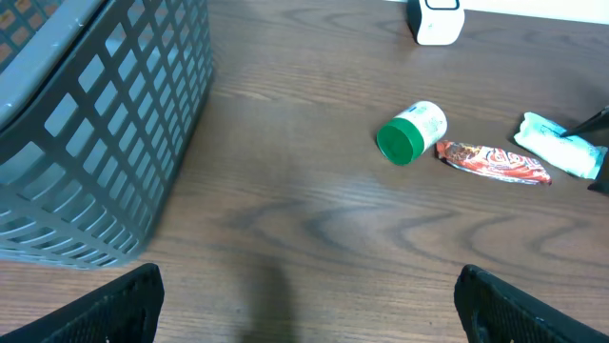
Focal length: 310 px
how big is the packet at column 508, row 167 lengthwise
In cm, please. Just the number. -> 17.2
